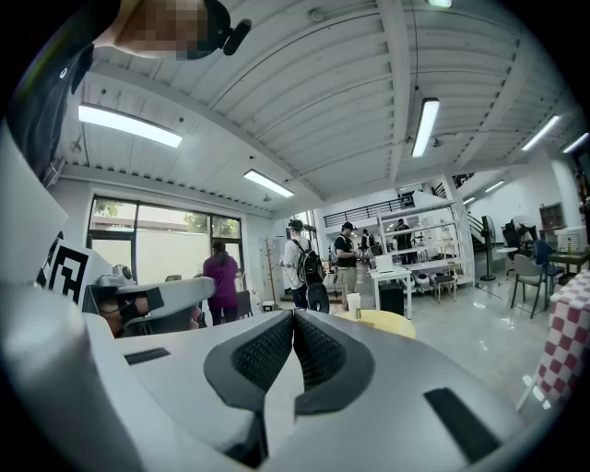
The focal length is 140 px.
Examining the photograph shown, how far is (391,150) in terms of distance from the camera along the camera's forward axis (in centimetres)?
203.9

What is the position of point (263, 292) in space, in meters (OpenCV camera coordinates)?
(-0.863, 1.493, 3.678)

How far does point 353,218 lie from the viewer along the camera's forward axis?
6.819m

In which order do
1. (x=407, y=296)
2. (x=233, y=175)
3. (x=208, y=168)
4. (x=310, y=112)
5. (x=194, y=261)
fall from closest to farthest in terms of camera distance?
(x=310, y=112)
(x=407, y=296)
(x=208, y=168)
(x=233, y=175)
(x=194, y=261)

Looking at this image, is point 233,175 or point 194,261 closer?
point 233,175

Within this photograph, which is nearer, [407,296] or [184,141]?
[184,141]

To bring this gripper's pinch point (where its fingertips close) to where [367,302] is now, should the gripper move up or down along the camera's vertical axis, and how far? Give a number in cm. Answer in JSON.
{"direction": "down", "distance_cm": 133.9}

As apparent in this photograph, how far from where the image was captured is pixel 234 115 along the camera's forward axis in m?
1.241

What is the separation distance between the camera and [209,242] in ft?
10.343

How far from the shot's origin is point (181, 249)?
102.83 inches

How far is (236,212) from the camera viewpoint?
358.5 cm

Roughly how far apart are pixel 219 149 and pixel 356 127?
2.024 meters

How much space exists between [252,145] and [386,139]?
2.172 metres

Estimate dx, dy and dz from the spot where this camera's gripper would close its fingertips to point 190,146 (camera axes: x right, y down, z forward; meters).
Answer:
(-1.453, -1.364, 1.356)

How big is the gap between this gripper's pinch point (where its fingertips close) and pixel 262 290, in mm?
3936

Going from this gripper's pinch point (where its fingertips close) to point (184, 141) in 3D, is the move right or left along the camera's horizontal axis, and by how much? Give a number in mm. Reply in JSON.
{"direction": "left", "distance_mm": 1473}

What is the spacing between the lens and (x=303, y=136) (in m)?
1.764

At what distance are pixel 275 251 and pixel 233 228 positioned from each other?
53.53 inches

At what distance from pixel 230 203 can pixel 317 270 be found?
2.811 m

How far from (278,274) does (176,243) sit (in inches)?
108.56

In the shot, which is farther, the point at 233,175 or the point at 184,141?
the point at 233,175

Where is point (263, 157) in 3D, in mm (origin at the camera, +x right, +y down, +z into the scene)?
(-462, -1223, 1868)

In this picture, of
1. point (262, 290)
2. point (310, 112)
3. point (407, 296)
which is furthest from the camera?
point (262, 290)

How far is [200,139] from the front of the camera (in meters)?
1.422

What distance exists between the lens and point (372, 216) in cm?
651.8

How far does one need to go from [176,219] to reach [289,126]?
296.5 cm

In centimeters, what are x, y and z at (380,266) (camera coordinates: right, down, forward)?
(141.8, 45.7, 205.4)
